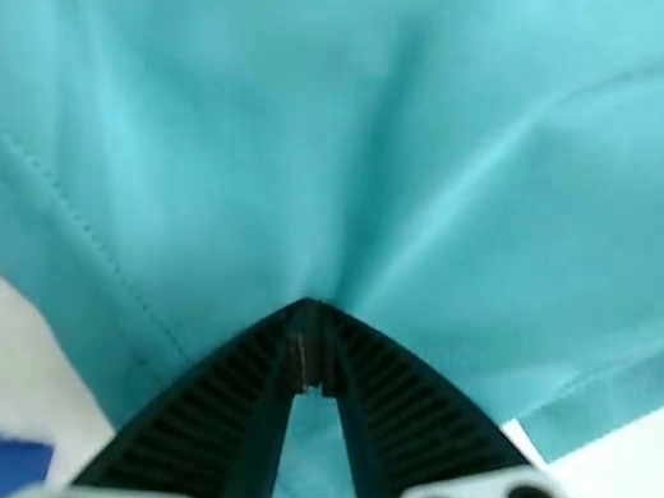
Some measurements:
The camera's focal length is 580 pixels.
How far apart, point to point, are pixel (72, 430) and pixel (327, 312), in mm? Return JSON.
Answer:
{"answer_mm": 64}
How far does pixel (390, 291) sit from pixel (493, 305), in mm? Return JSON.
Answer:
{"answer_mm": 25}
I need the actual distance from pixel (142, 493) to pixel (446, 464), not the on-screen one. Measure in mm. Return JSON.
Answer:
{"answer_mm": 42}
